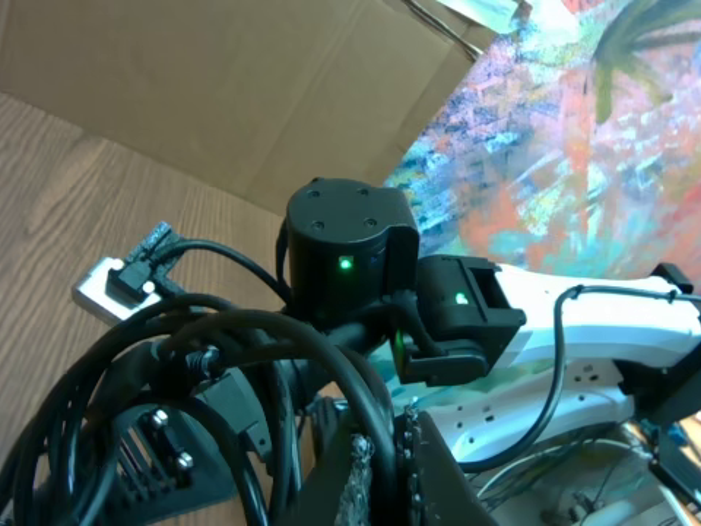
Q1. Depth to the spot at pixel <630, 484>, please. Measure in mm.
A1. 1279

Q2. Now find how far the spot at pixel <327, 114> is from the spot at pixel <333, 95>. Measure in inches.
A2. 1.4

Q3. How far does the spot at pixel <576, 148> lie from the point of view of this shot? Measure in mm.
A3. 969

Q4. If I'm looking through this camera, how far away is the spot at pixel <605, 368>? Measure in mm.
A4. 418

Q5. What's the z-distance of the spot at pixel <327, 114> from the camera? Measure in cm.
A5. 82.5

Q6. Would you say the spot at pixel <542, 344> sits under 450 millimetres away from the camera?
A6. yes

